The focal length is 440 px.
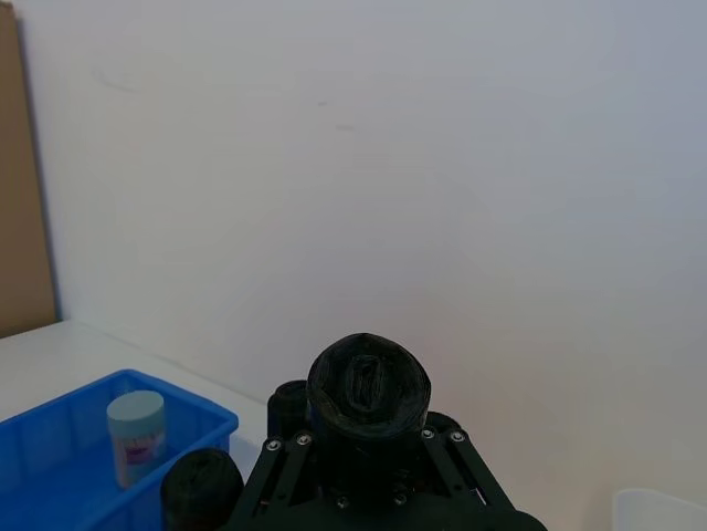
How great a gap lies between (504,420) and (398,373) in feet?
1.033

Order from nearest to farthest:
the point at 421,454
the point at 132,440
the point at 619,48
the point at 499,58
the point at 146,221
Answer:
the point at 421,454 → the point at 619,48 → the point at 499,58 → the point at 132,440 → the point at 146,221

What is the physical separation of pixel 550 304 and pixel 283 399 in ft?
0.772

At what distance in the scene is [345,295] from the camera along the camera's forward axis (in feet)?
1.523

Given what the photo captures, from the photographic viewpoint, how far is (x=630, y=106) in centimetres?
30.4

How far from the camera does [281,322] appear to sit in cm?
52.0

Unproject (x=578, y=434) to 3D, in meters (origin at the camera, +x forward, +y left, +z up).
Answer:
(0.371, -0.194, -0.144)

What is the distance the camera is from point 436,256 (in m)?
0.402

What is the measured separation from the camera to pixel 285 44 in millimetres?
438

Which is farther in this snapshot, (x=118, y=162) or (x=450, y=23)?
(x=118, y=162)

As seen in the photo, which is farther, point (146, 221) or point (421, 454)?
point (146, 221)

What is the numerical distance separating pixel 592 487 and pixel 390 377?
0.349 metres

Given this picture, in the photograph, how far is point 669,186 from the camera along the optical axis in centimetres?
30.2

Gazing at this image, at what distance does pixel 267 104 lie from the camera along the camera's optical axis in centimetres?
46.3

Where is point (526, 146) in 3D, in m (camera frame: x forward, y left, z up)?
(0.345, -0.139, 0.095)

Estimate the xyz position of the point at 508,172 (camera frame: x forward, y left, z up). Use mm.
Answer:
(355, -128, 77)

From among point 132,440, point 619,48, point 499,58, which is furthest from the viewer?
point 132,440

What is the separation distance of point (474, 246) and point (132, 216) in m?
0.489

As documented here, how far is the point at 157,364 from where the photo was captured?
0.643 meters

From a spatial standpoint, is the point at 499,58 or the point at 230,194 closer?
the point at 499,58

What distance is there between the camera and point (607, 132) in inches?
12.38

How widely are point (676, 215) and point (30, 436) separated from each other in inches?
22.65

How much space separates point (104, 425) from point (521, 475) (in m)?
0.436
